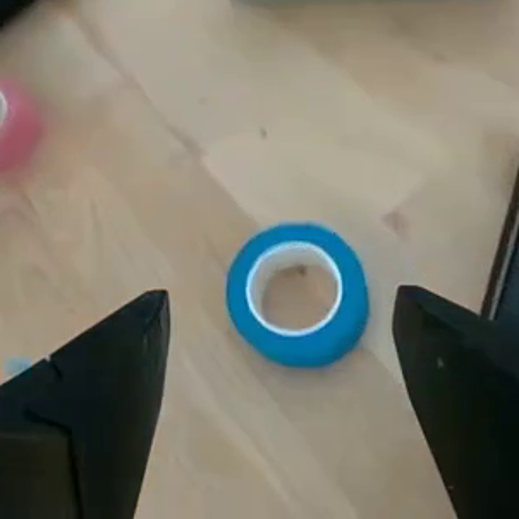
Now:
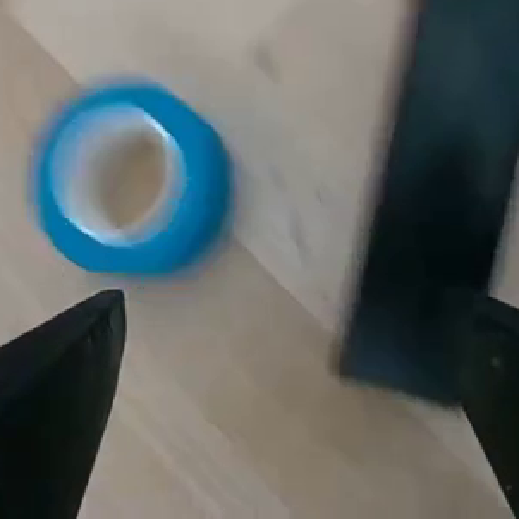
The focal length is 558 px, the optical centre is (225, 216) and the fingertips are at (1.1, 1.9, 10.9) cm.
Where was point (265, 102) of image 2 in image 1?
[396, 254]
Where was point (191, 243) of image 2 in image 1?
[341, 344]
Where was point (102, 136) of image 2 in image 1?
[282, 257]
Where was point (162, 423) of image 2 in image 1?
[294, 481]
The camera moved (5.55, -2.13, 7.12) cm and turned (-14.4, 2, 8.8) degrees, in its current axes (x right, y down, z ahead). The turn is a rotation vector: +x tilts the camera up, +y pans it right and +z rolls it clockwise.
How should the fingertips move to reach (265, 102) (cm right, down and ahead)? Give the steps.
Same point in image 1: (396, 254)
Lens distortion: small
Without the rotation = (396, 254) rotated by (14.4, -2, -8.8) degrees = (371, 88)
Disparity in x = 371 - 265 = 106 px
Pixels from centre = 371 - 225 = 146 px
Depth = (focal length * move right - pixels from centre * move ahead) / disparity = (558 * 5.55 - 146 * 7.12) / 106 = (3096.9 - 1039.52) / 106 = 2057.38 / 106 = 19.4 cm
Right of the camera = (x - centre x) * depth / focal length = (265 - 225) * 19.4 / 558 = 1.4 cm
Down from the camera = (y - centre y) * depth / focal length = (102 - 216) * 19.4 / 558 = -4.0 cm
Offset = (right, down, depth) - fingertips = (1.4, -4.0, 19.4) - (1.1, 1.9, 10.9) = (0.3, -5.9, 8.5) cm
Is that point where the fingertips would close? no
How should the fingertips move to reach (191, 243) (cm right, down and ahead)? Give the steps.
Same point in image 1: (341, 344)
Lens distortion: small
Without the rotation = (341, 344) rotated by (14.4, -2, -8.8) degrees = (326, 185)
Disparity in x = 326 - 191 = 135 px
Pixels from centre = 326 - 225 = 101 px
Depth = (focal length * move right - pixels from centre * move ahead) / disparity = (558 * 5.55 - 101 * 7.12) / 135 = (3096.9 - 719.12) / 135 = 2377.78 / 135 = 17.6 cm
Right of the camera = (x - centre x) * depth / focal length = (191 - 225) * 17.6 / 558 = -1.1 cm
Down from the camera = (y - centre y) * depth / focal length = (243 - 216) * 17.6 / 558 = 0.9 cm
Offset = (right, down, depth) - fingertips = (-1.1, 0.9, 17.6) - (1.1, 1.9, 10.9) = (-2.2, -1.0, 6.7) cm
Is that point where the fingertips would close? no
